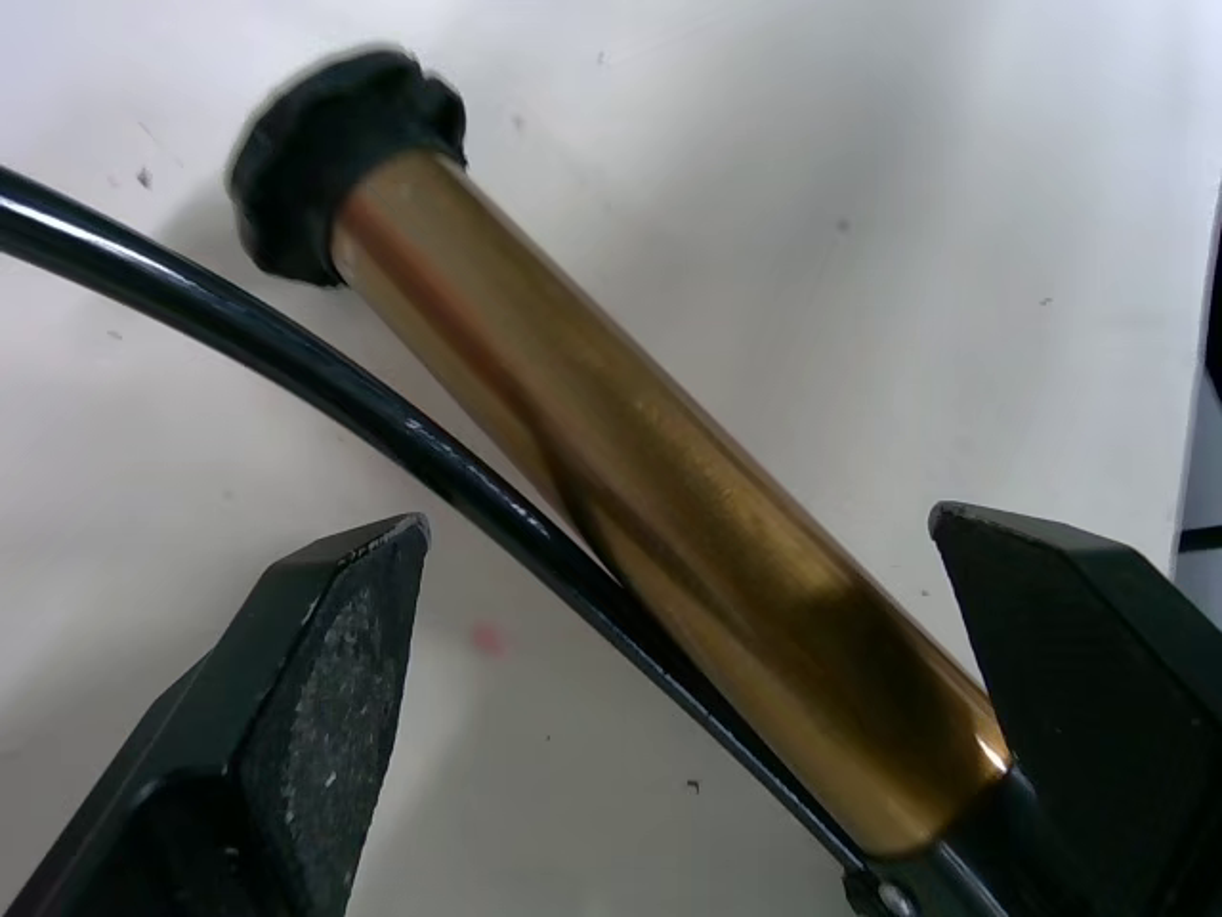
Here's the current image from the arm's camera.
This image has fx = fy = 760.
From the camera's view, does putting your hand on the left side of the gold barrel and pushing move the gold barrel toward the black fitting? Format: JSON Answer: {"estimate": "no"}
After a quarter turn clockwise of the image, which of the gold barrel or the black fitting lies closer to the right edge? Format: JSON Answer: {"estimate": "the black fitting"}
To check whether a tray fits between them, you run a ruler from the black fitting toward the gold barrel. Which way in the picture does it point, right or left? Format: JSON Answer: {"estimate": "right"}
